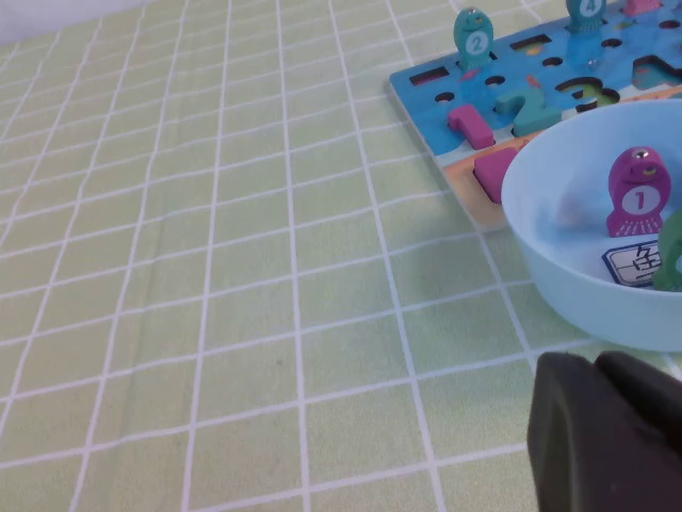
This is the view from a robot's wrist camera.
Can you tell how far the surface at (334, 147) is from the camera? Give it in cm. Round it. 44
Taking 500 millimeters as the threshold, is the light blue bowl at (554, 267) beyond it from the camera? no
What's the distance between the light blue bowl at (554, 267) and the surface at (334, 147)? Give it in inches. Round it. 9
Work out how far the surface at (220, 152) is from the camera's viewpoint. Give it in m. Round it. 0.47
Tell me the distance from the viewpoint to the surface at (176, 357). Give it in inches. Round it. 13
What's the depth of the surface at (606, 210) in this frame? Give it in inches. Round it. 13
